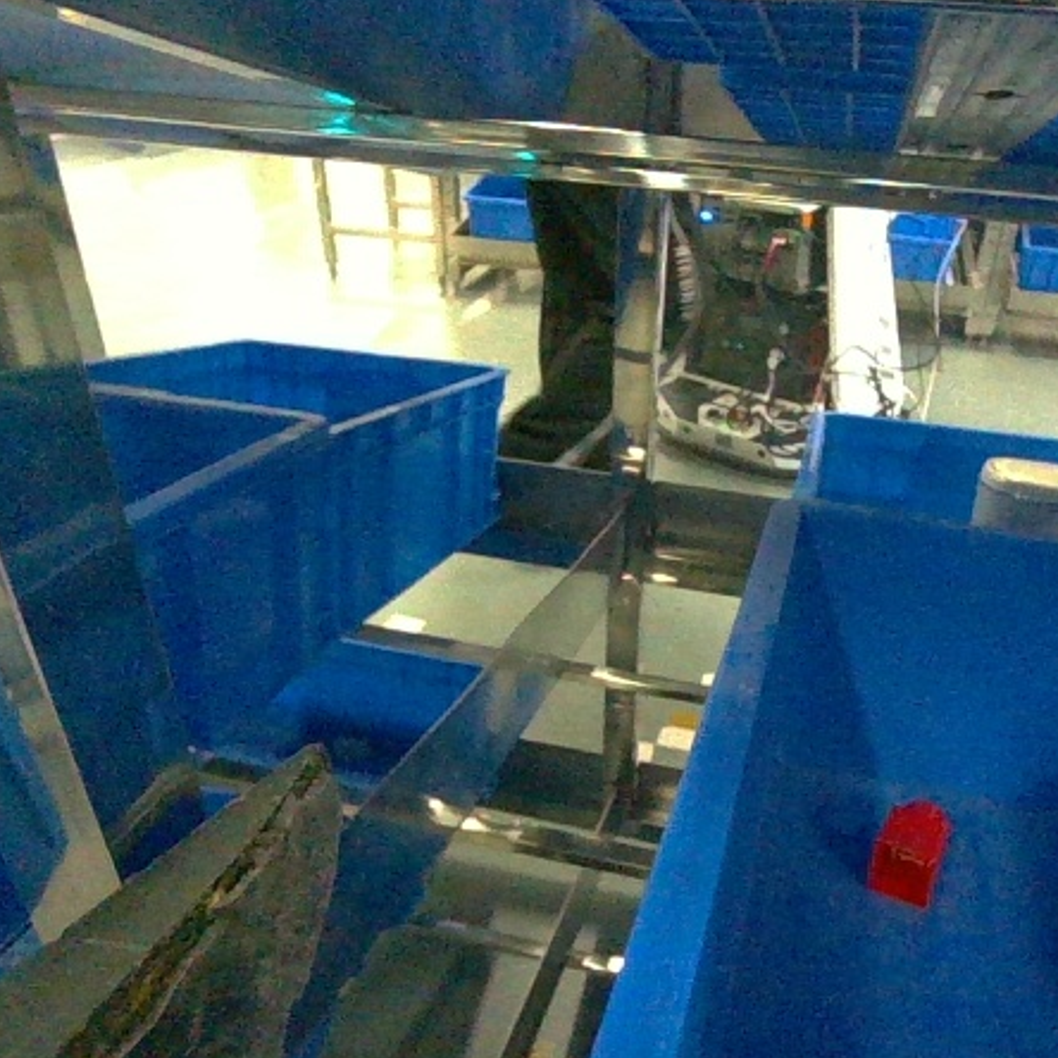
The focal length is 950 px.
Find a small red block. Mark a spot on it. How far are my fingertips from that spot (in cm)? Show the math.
Where the fingertips would meet: pixel (734, 782), depth ≈ 10.1 cm
Small red block: pixel (911, 851), depth ≈ 48.2 cm
Ahead = object depth − fingertip depth = 48.2 − 10.1 = 38.1 cm
Right of the fingertips ≈ 12.4 cm
Down from the fingertips ≈ 12.2 cm
Distance = √(ahead² + right² + down²) = √(38.1² + 12.4² + 12.2²) = 41.9 cm
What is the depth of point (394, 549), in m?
0.800
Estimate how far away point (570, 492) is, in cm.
102.7
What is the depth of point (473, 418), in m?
0.934
